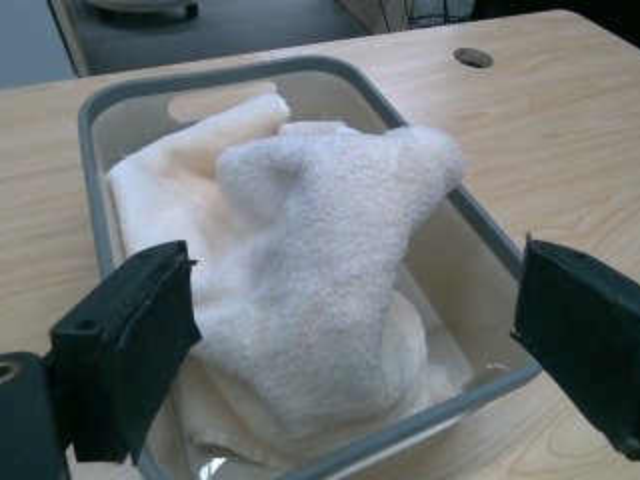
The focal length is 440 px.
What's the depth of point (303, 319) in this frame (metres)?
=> Approximately 0.164 metres.
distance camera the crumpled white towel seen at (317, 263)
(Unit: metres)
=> It's roughly 0.165 metres from the lens.
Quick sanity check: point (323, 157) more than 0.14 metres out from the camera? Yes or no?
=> Yes.
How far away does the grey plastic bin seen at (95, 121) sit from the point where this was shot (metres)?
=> Maybe 0.274 metres.
